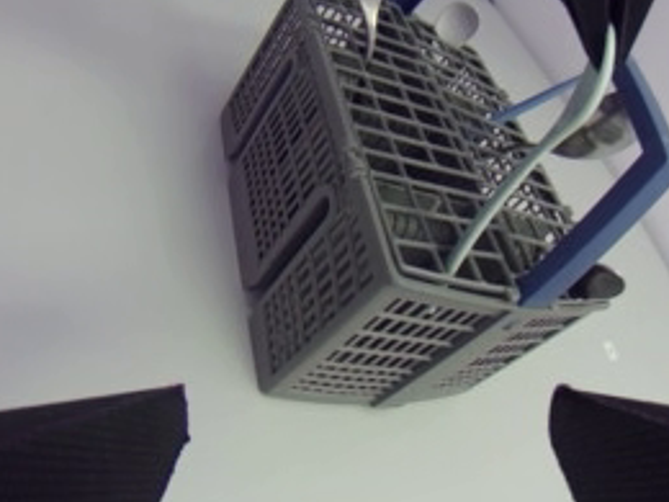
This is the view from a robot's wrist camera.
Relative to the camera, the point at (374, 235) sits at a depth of 21.8 centimeters.
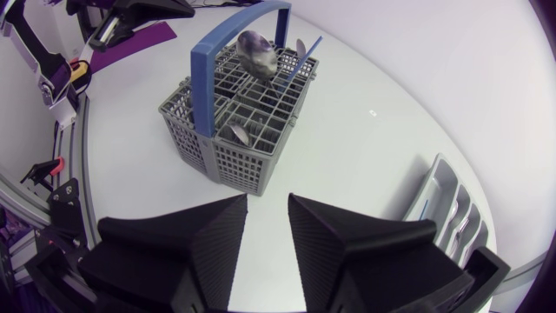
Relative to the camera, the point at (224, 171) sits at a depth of 24.4 centimeters.
